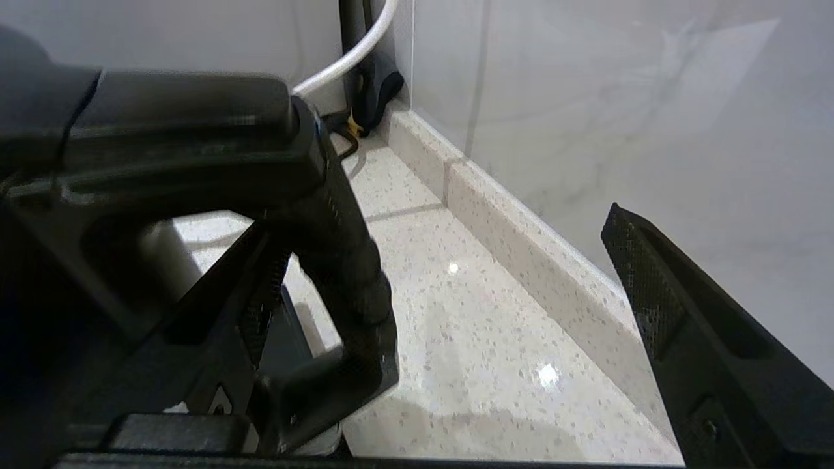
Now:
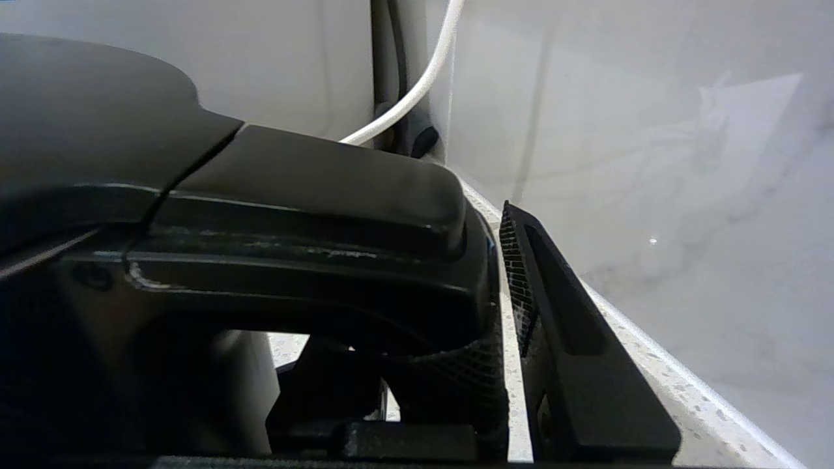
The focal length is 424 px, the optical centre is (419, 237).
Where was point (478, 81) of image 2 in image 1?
[435, 26]
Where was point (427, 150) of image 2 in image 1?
[394, 94]
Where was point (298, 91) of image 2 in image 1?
[270, 39]
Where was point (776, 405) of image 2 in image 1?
hidden
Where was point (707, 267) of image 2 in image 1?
[614, 181]
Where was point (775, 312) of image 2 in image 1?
[660, 213]
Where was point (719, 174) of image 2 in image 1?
[620, 101]
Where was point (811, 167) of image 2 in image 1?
[680, 90]
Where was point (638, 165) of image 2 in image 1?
[563, 97]
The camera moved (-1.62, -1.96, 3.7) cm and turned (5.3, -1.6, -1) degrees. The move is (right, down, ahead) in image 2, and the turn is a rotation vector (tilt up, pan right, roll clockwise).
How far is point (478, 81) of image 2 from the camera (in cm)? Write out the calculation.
In image 1: (435, 26)
Lens distortion: small
With the camera's turn undone = (435, 26) rotated by (-5.3, 1.6, 1) degrees = (449, 73)
Shift in x = 449 - 478 = -29 px
Pixels from centre = 449 - 419 = 30 px
Depth = (focal length * move right - pixels from centre * move ahead) / shift = (424 * (-1.62) - 30 * 3.7) / (-29) = (-686.88 - 111) / (-29) = -797.88 / (-29) = 27.5 cm
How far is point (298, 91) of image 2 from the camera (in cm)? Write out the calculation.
In image 1: (270, 39)
Lens distortion: small
With the camera's turn undone = (270, 39) rotated by (-5.3, 1.6, 1) degrees = (291, 84)
Shift in x = 291 - 298 = -7 px, too small to triangulate
Estimated depth: about 31.8 cm
